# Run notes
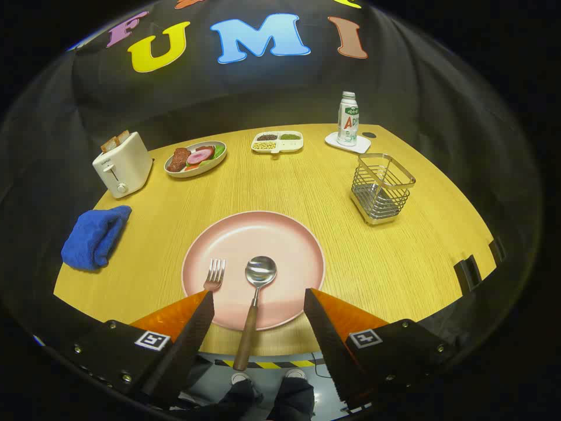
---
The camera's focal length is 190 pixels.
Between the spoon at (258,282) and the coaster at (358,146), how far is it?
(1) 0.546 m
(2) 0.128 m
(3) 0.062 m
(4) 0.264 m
1
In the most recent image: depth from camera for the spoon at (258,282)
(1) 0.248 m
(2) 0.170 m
1
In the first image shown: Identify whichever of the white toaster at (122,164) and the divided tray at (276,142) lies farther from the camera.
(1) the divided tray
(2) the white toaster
1
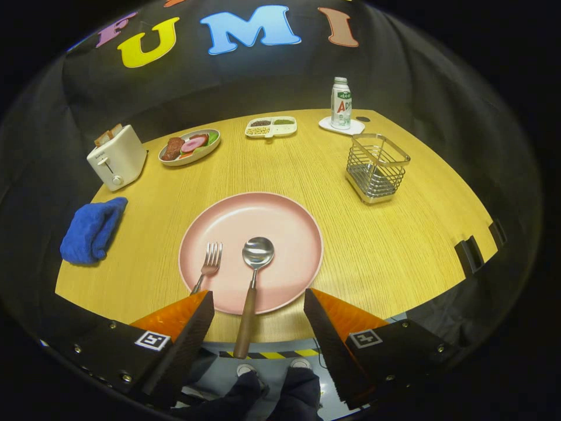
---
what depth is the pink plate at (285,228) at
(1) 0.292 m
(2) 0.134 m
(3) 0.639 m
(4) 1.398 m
1
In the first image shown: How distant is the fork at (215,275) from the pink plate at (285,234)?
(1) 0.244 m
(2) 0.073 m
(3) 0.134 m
3
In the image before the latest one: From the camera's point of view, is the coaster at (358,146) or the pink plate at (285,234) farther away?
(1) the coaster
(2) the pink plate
1
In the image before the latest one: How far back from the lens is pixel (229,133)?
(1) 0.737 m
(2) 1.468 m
1
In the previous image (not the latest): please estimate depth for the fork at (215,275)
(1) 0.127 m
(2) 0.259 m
2
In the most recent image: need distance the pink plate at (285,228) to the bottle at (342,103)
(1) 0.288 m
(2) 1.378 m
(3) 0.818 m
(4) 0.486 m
4
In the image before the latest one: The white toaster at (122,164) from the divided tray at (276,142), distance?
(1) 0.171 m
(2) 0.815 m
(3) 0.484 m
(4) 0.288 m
3
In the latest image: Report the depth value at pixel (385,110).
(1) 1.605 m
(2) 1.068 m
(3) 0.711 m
3
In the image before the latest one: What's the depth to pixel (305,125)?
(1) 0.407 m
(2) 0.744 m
2
